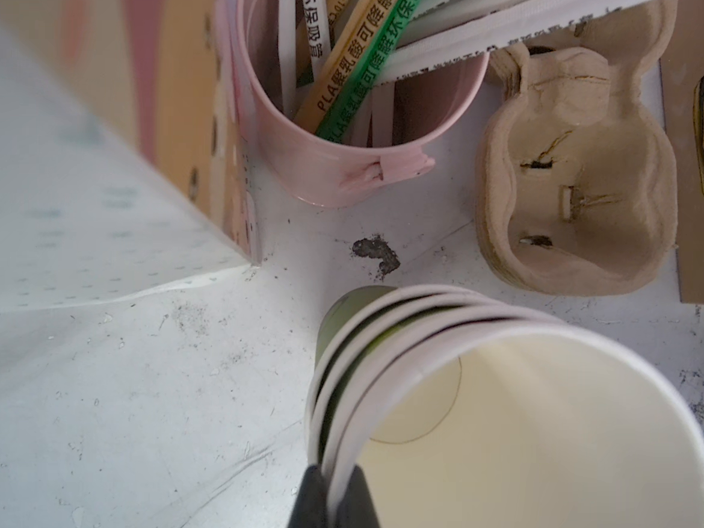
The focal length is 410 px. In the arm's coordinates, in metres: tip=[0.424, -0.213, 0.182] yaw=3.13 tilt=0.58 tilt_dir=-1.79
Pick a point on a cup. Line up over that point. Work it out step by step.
Cup: at (352, 171)
Spot straight below the gripper: (296, 375)
Gap right in the image ≈ 0.018 m
Gap up in the image ≈ 0.093 m
Image right, in the arm's axes = (cos(yaw), sin(yaw)) = (cos(3.13), sin(3.13)) = (-1.000, 0.012)
Image up, in the arm's axes = (-sin(yaw), cos(yaw)) = (-0.012, -1.000)
Move = gap right × image right + gap up × image up = 0.018 × (-1.000, 0.012) + 0.093 × (-0.012, -1.000) = (-0.019, -0.093) m
Target = tip + move = (0.424, -0.213) + (-0.019, -0.093) = (0.405, -0.306) m
Distance to move = √((-0.019)² + (-0.093)²) = 0.095 m
Lined up to begin with (within 0.02 m)? 0.095 ≥ 0.02, so no
